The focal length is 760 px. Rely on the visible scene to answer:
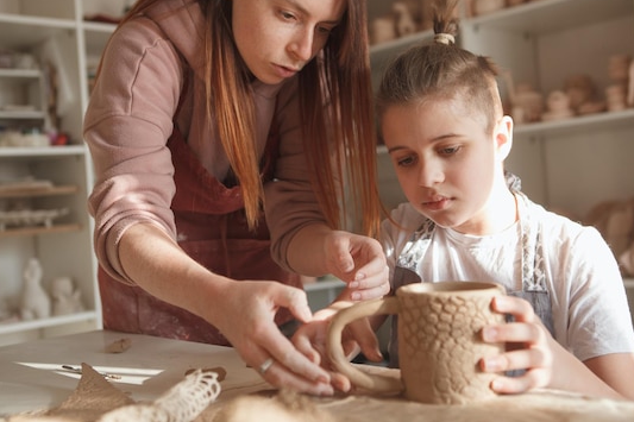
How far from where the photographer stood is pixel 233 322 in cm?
83

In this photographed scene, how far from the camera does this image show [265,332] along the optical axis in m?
0.80

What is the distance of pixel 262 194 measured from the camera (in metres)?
1.40

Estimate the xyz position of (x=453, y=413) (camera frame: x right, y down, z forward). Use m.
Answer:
(0.13, 0.19, 0.70)

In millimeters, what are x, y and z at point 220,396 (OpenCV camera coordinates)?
(-109, 210, 862)

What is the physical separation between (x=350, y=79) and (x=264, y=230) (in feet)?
1.22

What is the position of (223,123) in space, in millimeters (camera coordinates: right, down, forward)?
(-160, -150, 1289)

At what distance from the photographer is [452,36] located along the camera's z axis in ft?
4.39

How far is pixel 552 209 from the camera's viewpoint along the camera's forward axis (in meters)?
3.14

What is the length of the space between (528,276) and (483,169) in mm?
189

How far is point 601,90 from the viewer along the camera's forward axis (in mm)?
2963

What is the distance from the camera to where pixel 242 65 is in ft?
4.39

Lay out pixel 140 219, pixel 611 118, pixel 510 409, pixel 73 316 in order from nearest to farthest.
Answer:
pixel 510 409
pixel 140 219
pixel 611 118
pixel 73 316

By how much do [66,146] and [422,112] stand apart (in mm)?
2214

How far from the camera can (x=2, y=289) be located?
333 cm

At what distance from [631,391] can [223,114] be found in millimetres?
770

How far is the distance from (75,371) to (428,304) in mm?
606

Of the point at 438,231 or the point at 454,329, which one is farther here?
the point at 438,231

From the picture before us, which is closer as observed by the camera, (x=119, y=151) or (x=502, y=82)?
(x=119, y=151)

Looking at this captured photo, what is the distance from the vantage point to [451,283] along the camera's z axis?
0.81 m

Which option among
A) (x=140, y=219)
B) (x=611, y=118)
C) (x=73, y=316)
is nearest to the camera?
(x=140, y=219)

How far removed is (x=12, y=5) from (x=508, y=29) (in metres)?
2.18

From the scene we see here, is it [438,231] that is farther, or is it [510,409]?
[438,231]
